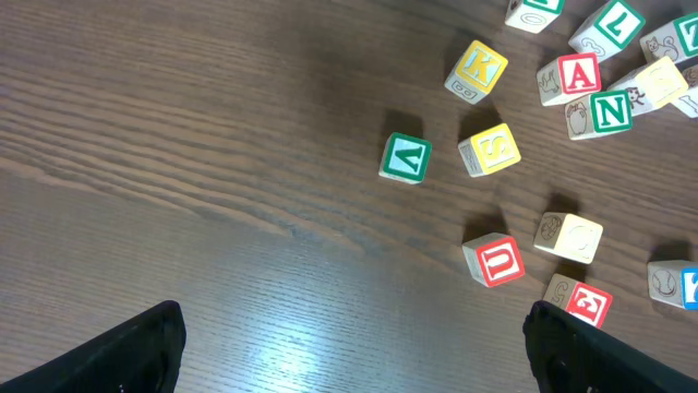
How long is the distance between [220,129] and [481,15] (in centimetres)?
23.4

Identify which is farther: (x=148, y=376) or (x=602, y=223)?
(x=602, y=223)

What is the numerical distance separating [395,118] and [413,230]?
0.303 feet

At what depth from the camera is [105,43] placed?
28.5 centimetres

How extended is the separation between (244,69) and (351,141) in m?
0.105

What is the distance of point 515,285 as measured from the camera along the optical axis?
28.7 centimetres

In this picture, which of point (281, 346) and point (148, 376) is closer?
point (148, 376)

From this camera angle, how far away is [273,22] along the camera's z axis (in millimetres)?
288

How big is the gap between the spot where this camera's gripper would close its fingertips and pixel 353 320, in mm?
199

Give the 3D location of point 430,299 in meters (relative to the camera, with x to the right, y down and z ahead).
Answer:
(0.063, 0.082, 0.285)

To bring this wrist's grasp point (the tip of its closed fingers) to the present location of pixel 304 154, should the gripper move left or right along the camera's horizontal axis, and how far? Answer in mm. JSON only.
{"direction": "left", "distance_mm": 37}

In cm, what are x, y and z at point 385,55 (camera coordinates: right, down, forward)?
(2.8, -11.7, 28.9)

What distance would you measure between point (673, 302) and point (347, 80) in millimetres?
306

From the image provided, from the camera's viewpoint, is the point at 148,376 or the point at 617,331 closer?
the point at 148,376

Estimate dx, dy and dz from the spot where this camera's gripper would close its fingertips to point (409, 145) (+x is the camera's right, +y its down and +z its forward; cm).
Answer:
(4.3, -7.1, 16.1)

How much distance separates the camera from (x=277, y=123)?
286 millimetres

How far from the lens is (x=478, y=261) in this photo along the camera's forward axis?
258 millimetres

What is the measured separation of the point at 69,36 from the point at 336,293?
11.84 inches

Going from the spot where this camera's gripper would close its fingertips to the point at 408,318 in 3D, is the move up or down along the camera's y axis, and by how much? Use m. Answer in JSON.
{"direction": "down", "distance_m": 0.063}

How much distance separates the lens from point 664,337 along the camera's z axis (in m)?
0.288

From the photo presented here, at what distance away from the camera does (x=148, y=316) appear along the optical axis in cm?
8.2

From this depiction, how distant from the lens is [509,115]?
29.0cm

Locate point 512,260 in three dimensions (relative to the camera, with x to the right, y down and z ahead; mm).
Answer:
(117, 46, 257)

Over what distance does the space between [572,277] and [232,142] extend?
0.298 metres

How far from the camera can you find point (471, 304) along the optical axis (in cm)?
28.6
